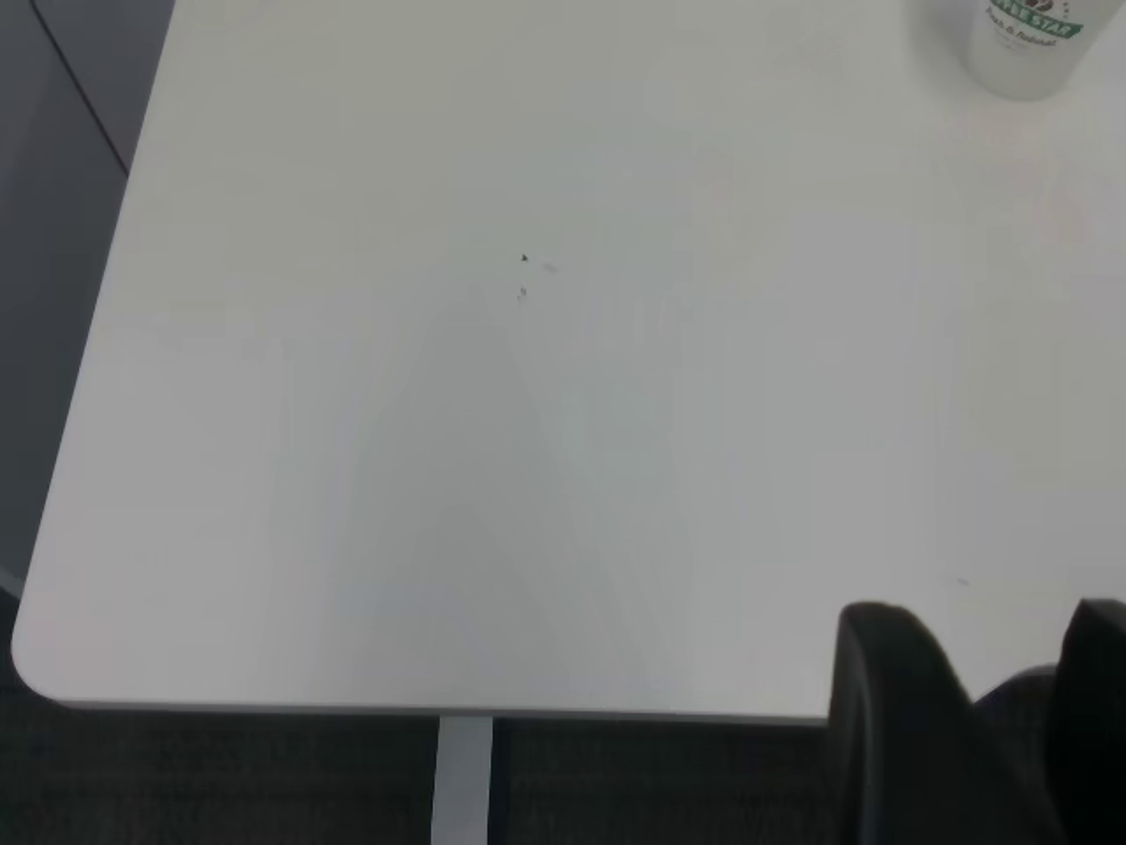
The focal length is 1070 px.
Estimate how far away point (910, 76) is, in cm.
61.2
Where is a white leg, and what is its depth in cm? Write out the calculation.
Position in the image: (460, 819)
Endpoints: (435, 779), (490, 782)
Size in the image = sqrt((490 - 435)**2 + (782 - 779)**2) = 55 px
Real size ~ 6.1 cm
Depth = focal length * real size / size in the image = 1070 * 6.1 / 55 = 118.7 cm
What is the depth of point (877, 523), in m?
0.498
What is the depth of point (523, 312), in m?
0.547
